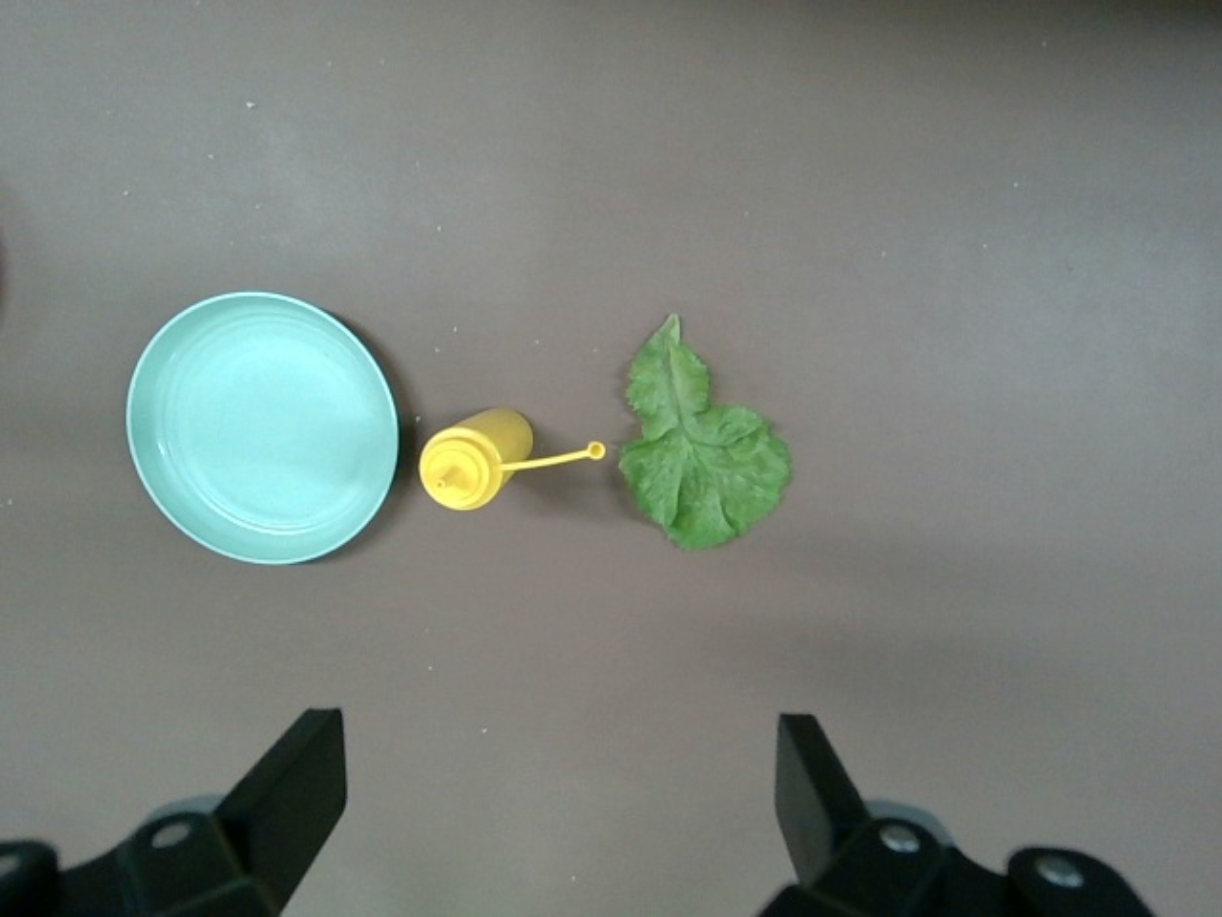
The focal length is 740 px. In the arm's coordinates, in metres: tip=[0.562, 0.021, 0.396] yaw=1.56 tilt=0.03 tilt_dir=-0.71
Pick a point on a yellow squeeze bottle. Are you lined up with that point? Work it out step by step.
Yellow squeeze bottle: at (472, 457)
Where the gripper would land: (606, 467)
Error right in the image ≈ -0.069 m
Error up in the image ≈ 0.029 m
Image right, in the arm's axes = (cos(yaw), sin(yaw)) = (cos(1.56), sin(1.56)) = (0.011, 1.000)
Image up, in the arm's axes = (-sin(yaw), cos(yaw)) = (-1.000, 0.011)
Move = error right · image right + error up · image up = -0.069 · (0.011, 1.000) + 0.029 · (-1.000, 0.011) = (-0.030, -0.069) m
Target = tip + move = (0.562, 0.021) + (-0.030, -0.069) = (0.532, -0.048) m
Length of the move = √((-0.030)² + (-0.069)²) = 0.075 m
Lined up (within 0.02 m)? 0.075 ≥ 0.02, so no
